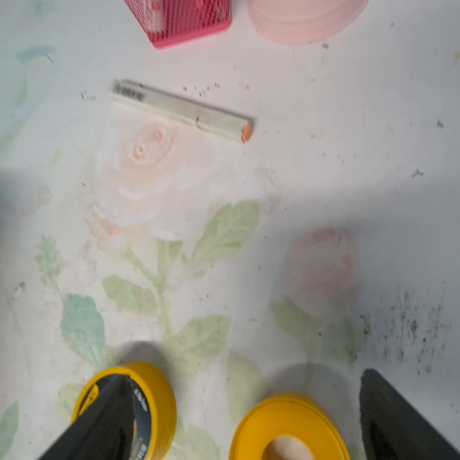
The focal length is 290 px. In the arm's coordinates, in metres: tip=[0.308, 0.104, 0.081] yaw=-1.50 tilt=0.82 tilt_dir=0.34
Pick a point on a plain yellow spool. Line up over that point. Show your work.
Plain yellow spool: pixel (291, 431)
Where the gripper would land: (276, 358)
Gap right in the picture ≈ 0.008 m
Gap up in the picture ≈ -0.028 m
Picture right, in the arm's axes = (cos(yaw), sin(yaw)) = (cos(-1.50), sin(-1.50)) = (0.071, -0.997)
Picture up, in the arm's axes = (-sin(yaw), cos(yaw)) = (0.997, 0.071)
Move = gap right * picture right + gap up * picture up = 0.008 * (0.071, -0.997) + (-0.028) * (0.997, 0.071) = (-0.027, -0.010) m
New position = tip + move = (0.308, 0.104) + (-0.027, -0.010) = (0.281, 0.094) m
Length of the move = sqrt((-0.027)^2 + (-0.010)^2) = 0.029 m
Lined up already (within 0.02 m)? 0.029 >= 0.02, so no
